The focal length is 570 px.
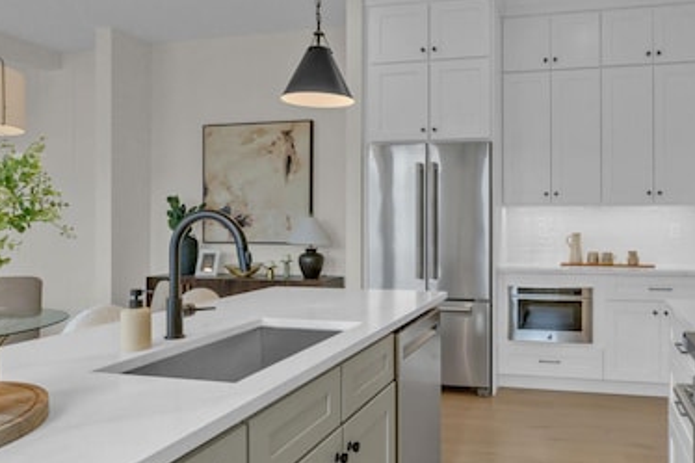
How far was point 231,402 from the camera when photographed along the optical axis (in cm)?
113

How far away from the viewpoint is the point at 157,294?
387cm

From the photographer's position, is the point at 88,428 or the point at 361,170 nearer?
the point at 88,428

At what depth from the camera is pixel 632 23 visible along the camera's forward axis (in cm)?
386

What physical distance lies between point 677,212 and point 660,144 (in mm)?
606

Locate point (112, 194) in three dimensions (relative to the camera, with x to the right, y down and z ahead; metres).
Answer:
(-2.08, -0.35, 5.52)

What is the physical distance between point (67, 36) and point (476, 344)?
15.6 feet

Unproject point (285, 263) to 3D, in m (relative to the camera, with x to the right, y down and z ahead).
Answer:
(-0.51, 0.27, 5.10)

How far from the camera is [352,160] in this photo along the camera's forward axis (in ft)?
14.0

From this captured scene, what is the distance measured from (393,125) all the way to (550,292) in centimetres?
169

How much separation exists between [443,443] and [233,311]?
63.9 inches

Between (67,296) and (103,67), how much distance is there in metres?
2.35

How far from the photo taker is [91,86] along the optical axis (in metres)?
6.19

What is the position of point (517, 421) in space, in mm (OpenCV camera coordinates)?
(1078, 1190, 3471)

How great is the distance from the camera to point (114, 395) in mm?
1219

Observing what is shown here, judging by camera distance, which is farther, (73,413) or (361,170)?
(361,170)

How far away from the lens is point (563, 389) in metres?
4.00

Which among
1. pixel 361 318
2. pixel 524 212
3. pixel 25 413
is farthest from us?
pixel 524 212

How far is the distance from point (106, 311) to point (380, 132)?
2254 millimetres

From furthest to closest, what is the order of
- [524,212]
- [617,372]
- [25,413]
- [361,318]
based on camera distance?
1. [524,212]
2. [617,372]
3. [361,318]
4. [25,413]

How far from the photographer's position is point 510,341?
4.08 metres

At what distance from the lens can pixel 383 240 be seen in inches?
165
